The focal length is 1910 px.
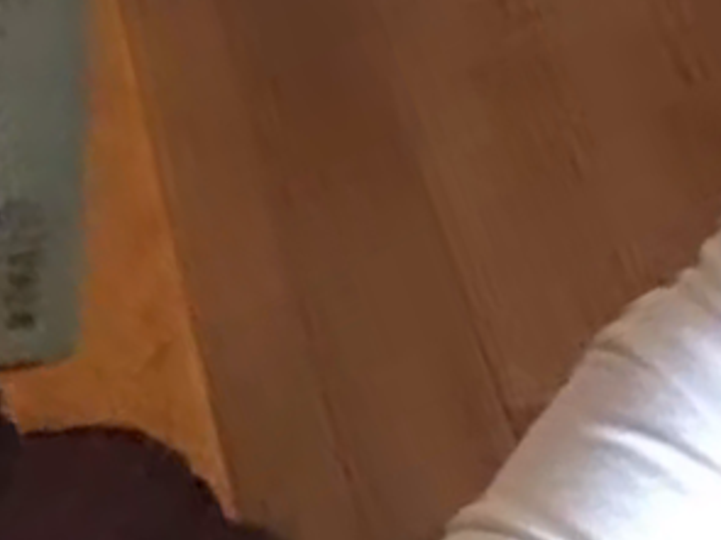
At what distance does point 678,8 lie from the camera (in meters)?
2.122

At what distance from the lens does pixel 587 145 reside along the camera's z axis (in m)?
2.096

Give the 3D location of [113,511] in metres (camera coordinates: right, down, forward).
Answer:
(-0.085, 0.083, 0.655)

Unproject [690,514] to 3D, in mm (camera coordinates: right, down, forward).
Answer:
(57, 42, 338)

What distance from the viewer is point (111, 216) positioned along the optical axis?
79.5cm

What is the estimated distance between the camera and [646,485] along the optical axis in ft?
1.107

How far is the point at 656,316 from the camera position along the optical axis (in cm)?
36.7

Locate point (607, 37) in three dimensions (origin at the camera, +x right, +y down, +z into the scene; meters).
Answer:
(0.268, -0.253, 2.089)

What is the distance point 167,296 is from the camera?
75.6 centimetres

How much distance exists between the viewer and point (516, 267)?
2098mm

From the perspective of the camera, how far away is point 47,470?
660 millimetres

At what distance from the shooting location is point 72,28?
0.868 m
